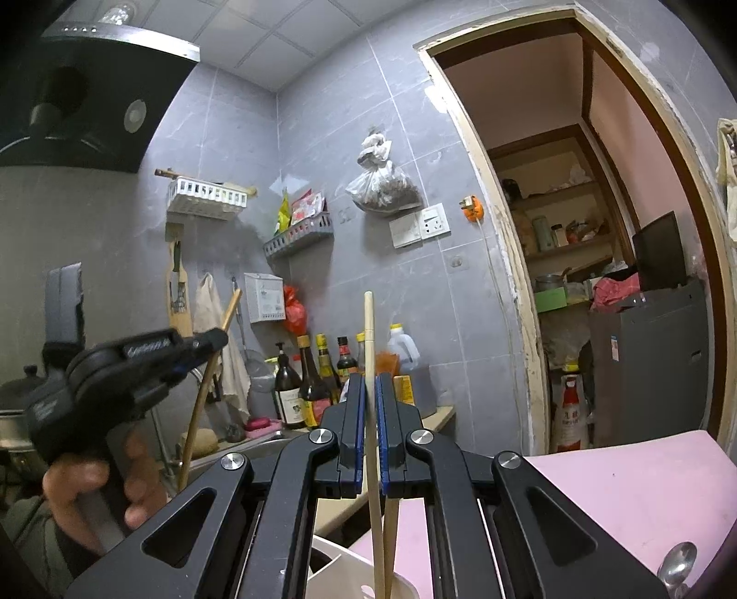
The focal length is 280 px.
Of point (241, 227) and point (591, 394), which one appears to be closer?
point (241, 227)

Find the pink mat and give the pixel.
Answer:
(621, 496)

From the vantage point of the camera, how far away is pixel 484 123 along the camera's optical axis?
5.459ft

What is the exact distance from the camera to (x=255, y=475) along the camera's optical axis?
6.5 centimetres

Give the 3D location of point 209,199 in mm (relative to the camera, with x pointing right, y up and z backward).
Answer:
(-456, 317, -697)

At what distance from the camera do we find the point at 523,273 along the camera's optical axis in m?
0.624

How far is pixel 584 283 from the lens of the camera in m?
1.423

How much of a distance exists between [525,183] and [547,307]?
0.916 metres

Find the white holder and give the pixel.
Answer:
(350,571)

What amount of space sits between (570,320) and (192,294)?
203.5 cm

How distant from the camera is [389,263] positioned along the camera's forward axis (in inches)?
32.32

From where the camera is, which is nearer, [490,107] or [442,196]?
[442,196]

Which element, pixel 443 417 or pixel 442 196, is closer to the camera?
pixel 443 417

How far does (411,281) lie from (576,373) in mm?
1395

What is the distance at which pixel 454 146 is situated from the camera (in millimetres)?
693

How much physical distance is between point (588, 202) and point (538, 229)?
0.470 meters

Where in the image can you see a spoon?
(677,564)

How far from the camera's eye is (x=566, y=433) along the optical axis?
1208 mm

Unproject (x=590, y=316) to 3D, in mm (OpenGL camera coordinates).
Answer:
(1134, -45, -1098)

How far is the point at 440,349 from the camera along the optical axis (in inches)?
29.13
